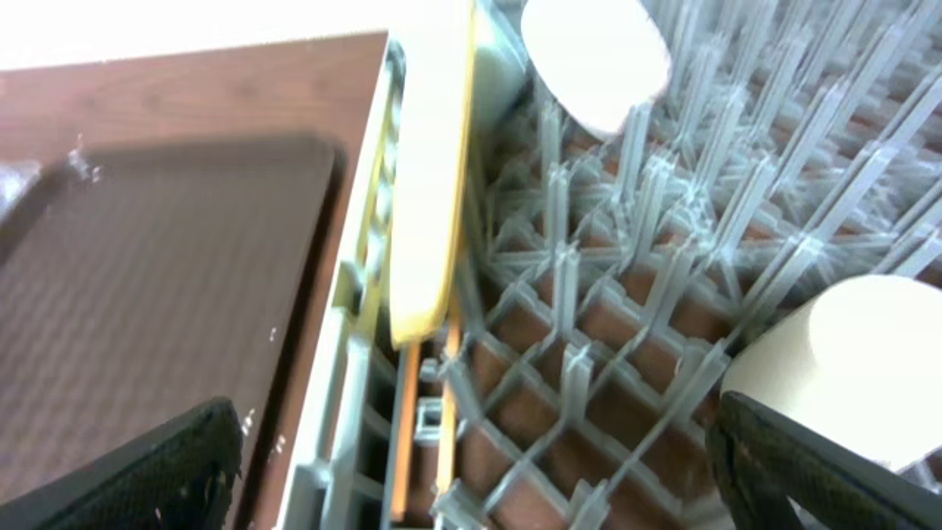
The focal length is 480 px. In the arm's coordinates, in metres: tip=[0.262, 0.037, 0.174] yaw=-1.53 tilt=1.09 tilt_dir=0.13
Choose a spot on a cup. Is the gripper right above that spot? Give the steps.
Cup: at (852, 367)
Where the gripper would land: below the image
Offset right in the image ≈ 0.128 m
Offset up in the image ≈ 0.045 m
Image right, in the arm's axes = (cos(yaw), sin(yaw)) = (cos(-1.53), sin(-1.53)) = (0.041, -0.999)
Image up, in the arm's axes = (-sin(yaw), cos(yaw)) = (0.999, 0.041)
Move = offset right × image right + offset up × image up = 0.128 × (0.041, -0.999) + 0.045 × (0.999, 0.041) = (0.050, -0.126) m
Goal = tip + move = (0.262, 0.037) + (0.050, -0.126) = (0.312, -0.089) m
Distance to move = √(0.050² + (-0.126)²) = 0.136 m
Lined up (within 0.02 m)? 0.136 ≥ 0.02, so no
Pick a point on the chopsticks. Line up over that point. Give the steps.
Chopsticks: at (404, 424)
Where the gripper would land: below the image
Offset right in the image ≈ -0.060 m
Offset up in the image ≈ 0.058 m
Image right, in the arm's axes = (cos(yaw), sin(yaw)) = (cos(-1.53), sin(-1.53)) = (0.041, -0.999)
Image up, in the arm's axes = (-sin(yaw), cos(yaw)) = (0.999, 0.041)
Move = offset right × image right + offset up × image up = -0.060 × (0.041, -0.999) + 0.058 × (0.999, 0.041) = (0.055, 0.062) m
Goal = tip + move = (0.262, 0.037) + (0.055, 0.062) = (0.317, 0.099) m
Distance to move = √(0.055² + 0.062²) = 0.083 m
Lined up before the move (within 0.02 m)? 0.083 ≥ 0.02, so no
